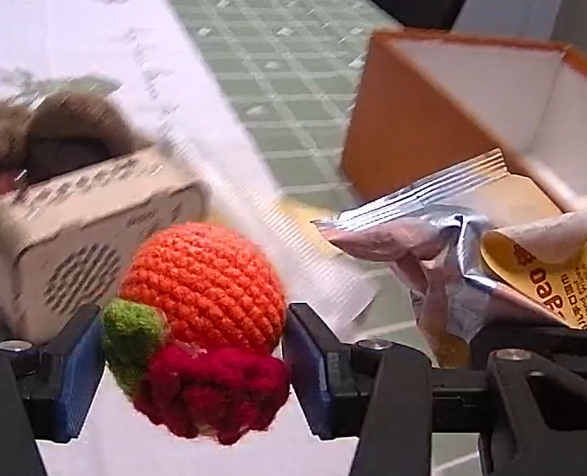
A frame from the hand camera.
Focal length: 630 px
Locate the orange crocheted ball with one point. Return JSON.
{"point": [203, 299]}
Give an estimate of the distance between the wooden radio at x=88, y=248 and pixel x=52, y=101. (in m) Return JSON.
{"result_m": 0.097}
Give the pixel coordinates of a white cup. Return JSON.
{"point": null}
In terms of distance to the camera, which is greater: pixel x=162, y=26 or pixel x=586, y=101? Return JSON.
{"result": "pixel x=162, y=26"}
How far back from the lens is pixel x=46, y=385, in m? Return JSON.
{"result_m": 0.100}
